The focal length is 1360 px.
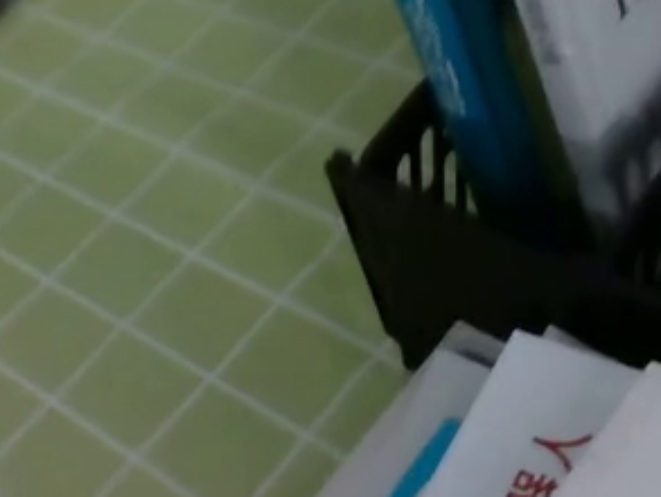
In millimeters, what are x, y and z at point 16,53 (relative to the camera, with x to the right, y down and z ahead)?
(-157, -98, 671)

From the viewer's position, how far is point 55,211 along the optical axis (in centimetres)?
58.6

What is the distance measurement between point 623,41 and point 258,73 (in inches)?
10.66

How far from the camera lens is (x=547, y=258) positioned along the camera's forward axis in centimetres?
35.1

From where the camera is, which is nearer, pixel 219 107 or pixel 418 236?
pixel 418 236

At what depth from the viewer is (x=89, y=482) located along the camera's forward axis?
1.601ft

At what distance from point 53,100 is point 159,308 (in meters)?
0.15

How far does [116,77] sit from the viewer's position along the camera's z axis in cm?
63.9

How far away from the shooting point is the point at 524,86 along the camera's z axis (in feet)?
1.28

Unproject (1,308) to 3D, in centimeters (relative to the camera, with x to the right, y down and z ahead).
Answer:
(-13.6, 2.5, 55.5)

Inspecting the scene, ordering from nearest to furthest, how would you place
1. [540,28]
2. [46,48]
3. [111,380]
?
[540,28] < [111,380] < [46,48]

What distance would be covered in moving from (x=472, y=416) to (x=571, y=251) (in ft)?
0.41

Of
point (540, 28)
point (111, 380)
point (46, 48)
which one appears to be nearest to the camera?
point (540, 28)

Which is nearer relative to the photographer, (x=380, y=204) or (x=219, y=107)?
(x=380, y=204)

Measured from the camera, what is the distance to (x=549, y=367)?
32.5 centimetres

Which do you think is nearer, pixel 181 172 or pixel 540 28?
pixel 540 28

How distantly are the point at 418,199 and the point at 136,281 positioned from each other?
0.636 ft

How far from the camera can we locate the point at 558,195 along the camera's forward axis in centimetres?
42.2

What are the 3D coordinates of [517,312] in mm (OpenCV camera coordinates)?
(51, 17, 376)

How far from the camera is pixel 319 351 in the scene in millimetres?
506

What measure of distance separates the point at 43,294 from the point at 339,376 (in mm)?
137

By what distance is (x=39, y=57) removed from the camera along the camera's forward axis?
0.66 m

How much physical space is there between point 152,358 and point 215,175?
0.10 m
